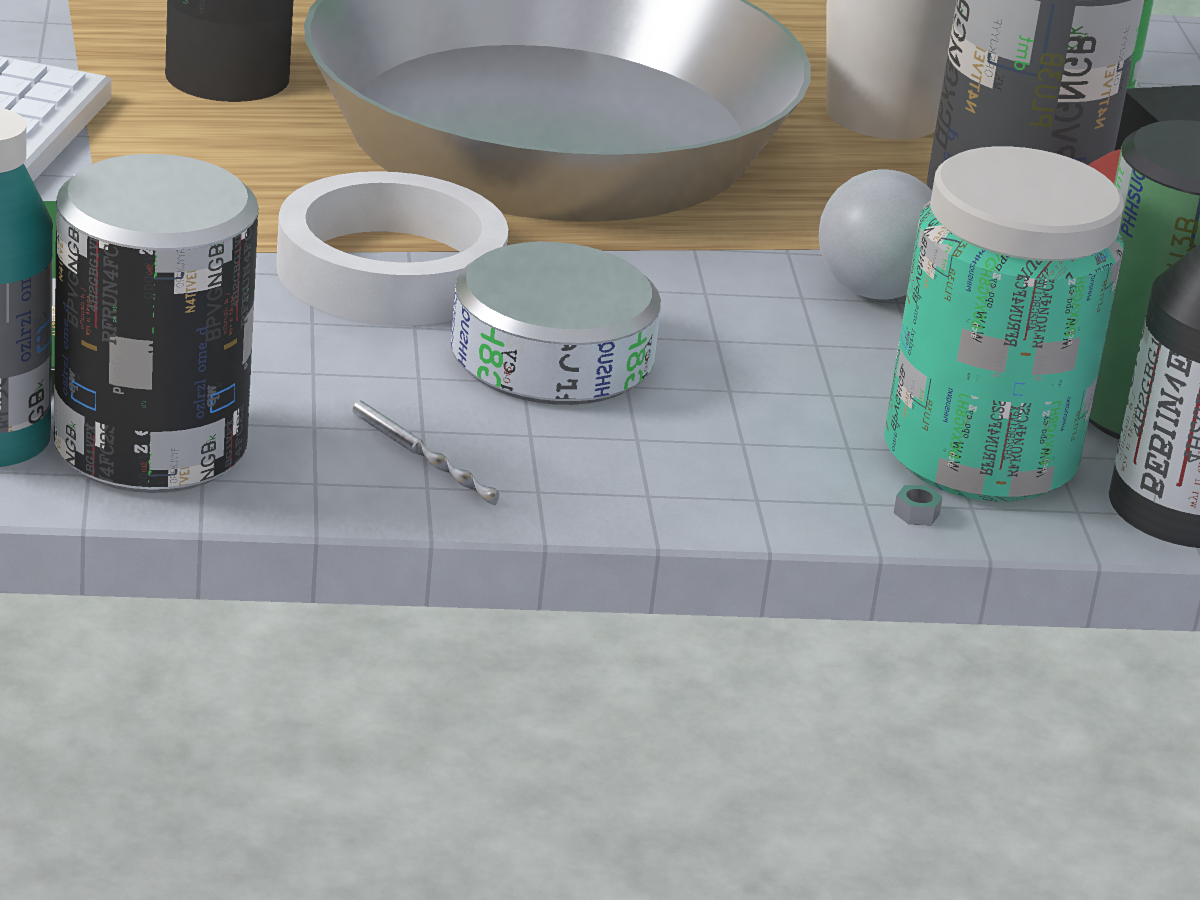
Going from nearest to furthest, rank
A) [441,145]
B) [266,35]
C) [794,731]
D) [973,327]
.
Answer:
[973,327]
[441,145]
[266,35]
[794,731]

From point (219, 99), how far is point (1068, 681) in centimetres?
142.4

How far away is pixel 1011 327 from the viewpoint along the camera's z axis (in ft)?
3.907

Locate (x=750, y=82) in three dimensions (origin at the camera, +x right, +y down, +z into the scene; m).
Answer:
(0.073, -0.179, 1.521)

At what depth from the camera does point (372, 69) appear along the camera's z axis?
1.519 meters

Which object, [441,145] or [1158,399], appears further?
[441,145]

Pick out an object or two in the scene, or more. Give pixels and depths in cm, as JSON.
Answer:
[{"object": "jar", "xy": [1005, 323], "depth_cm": 119.0}]

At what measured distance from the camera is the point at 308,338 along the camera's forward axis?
1297mm

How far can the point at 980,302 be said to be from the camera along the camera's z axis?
3.903ft

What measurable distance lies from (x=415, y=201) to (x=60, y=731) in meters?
1.245

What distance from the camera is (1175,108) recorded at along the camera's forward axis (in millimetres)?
1471

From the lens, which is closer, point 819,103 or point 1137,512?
point 1137,512

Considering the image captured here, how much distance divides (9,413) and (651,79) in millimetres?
481

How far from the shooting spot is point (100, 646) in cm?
263.2

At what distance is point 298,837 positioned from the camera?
2.436 metres

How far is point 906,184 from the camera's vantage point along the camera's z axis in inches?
53.22

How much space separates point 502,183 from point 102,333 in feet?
0.972

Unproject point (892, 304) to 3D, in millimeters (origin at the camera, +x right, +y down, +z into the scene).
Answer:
(129, -64, 1375)
